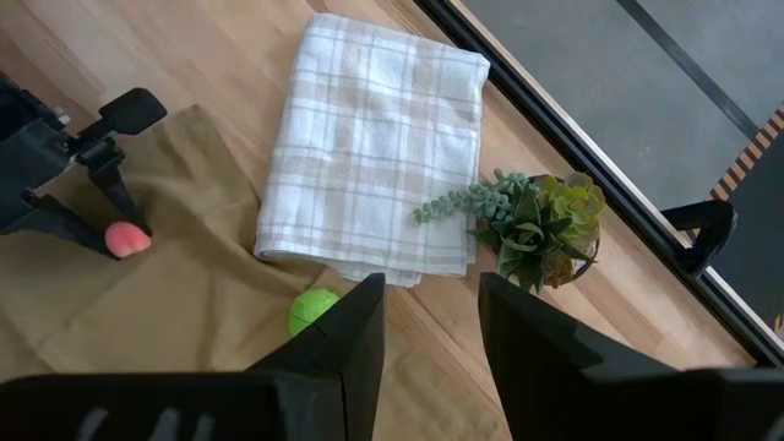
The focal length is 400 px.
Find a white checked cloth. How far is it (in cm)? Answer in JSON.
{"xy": [376, 146], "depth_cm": 38.9}
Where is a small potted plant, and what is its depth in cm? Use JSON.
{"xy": [537, 213], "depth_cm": 33.4}
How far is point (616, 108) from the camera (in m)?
1.512
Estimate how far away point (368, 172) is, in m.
0.383
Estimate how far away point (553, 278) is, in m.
0.326
